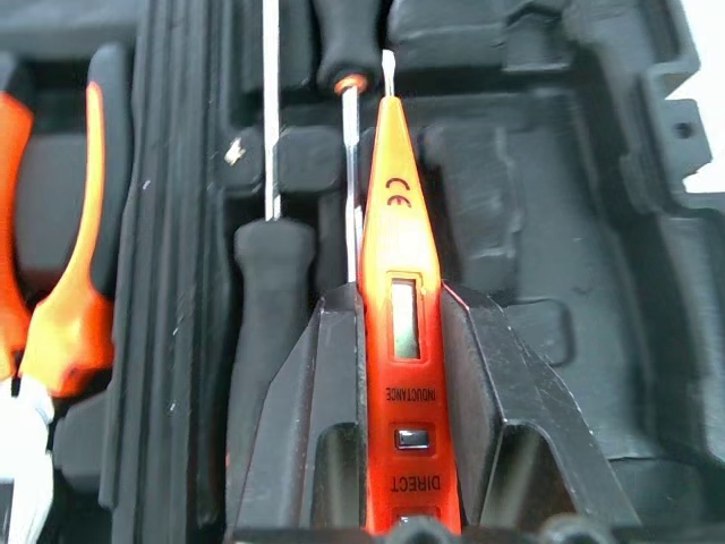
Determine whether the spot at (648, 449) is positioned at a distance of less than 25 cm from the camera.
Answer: Yes.
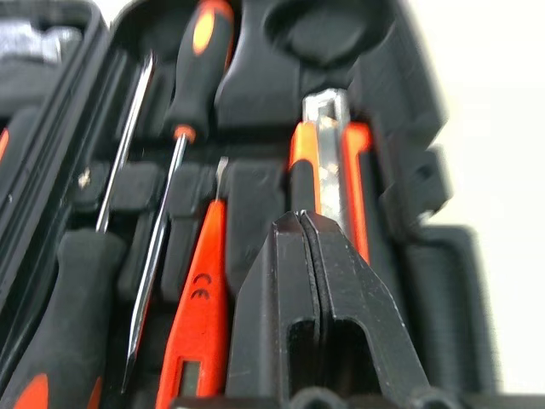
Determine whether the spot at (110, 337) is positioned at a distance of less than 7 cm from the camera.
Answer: No.
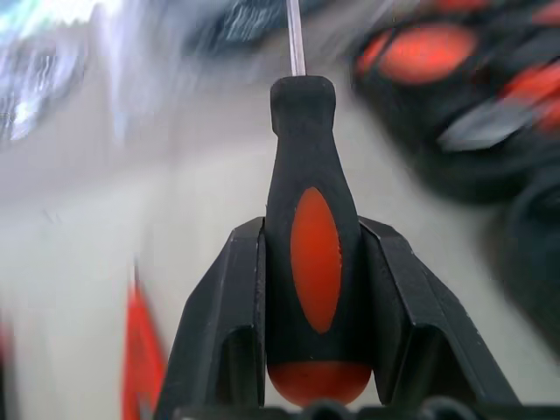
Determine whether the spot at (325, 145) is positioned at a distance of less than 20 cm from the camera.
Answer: Yes.
